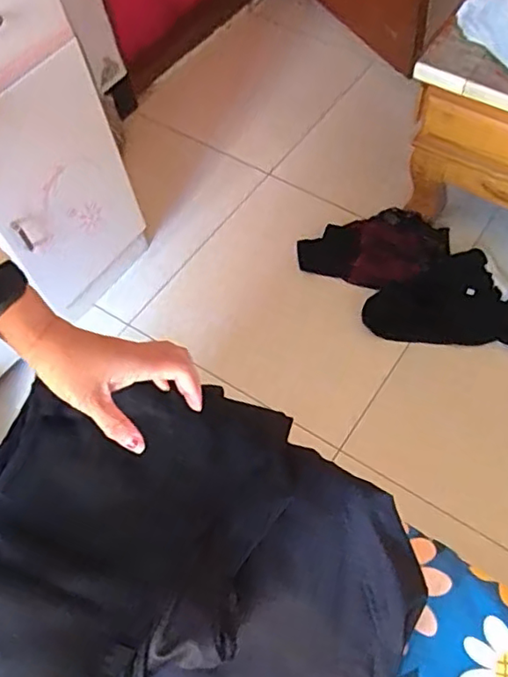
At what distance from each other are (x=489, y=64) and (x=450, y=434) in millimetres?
790

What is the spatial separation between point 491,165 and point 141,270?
926mm

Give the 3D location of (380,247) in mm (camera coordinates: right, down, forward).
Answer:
(333, -233, 1522)

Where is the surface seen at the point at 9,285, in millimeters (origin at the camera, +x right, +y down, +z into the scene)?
(-178, -37, 463)

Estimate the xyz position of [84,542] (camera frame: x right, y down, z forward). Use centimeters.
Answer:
(-13.8, 17.1, 50.1)

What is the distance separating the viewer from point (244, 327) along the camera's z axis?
5.138 ft

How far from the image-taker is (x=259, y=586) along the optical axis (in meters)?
0.522

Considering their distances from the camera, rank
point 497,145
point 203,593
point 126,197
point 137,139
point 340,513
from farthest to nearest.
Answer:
1. point 137,139
2. point 126,197
3. point 497,145
4. point 340,513
5. point 203,593

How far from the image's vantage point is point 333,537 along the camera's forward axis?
1.796 ft

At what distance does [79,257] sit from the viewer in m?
1.412

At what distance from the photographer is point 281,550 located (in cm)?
54.0

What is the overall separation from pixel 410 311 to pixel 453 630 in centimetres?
91.3

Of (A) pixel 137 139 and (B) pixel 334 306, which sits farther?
(A) pixel 137 139

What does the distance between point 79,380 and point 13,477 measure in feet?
0.457

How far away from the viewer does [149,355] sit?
0.508 m

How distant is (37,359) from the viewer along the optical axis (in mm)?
469

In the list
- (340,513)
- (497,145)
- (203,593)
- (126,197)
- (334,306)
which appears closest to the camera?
(203,593)

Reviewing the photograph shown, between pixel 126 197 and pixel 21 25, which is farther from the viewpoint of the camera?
pixel 126 197

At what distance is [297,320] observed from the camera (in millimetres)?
1537

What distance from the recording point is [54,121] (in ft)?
3.834

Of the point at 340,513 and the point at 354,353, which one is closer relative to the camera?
the point at 340,513

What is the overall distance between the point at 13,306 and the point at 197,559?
25.9cm

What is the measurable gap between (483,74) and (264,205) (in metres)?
0.682
